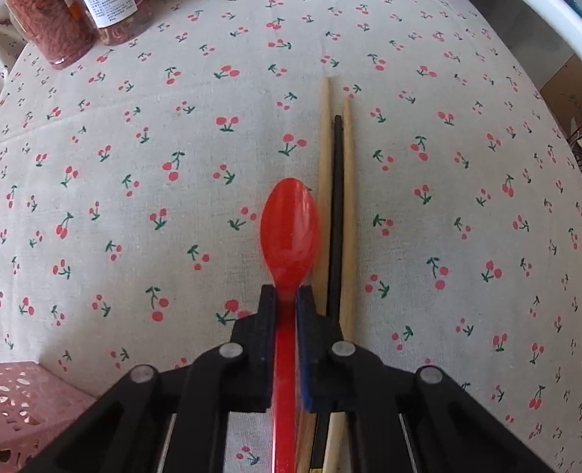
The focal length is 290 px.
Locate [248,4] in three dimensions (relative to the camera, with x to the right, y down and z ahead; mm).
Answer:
(-37, -203, 189)

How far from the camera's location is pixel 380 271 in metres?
0.142

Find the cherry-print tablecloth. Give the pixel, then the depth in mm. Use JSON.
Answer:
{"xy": [158, 163], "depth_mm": 152}

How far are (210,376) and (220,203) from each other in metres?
0.099

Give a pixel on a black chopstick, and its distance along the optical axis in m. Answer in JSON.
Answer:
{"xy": [336, 209], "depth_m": 0.148}

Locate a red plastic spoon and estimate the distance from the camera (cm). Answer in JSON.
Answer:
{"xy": [290, 233], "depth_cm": 13.0}

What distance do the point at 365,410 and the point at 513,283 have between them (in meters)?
0.150

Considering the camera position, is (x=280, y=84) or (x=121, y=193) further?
(x=280, y=84)

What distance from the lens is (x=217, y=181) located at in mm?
152

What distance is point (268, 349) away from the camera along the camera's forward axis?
0.267ft

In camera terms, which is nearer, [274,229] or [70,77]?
[274,229]

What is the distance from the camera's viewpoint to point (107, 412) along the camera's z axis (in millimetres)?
50

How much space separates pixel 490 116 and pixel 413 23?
0.113 meters

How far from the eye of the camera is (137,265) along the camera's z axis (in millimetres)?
139

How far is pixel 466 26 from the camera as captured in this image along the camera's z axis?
0.200 metres

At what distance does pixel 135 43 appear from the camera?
17.6cm

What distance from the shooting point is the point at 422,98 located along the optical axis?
171mm

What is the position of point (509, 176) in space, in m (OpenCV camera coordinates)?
(0.158, -0.041, 0.159)

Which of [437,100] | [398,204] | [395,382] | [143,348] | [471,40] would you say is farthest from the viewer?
[471,40]

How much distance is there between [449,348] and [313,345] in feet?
0.323
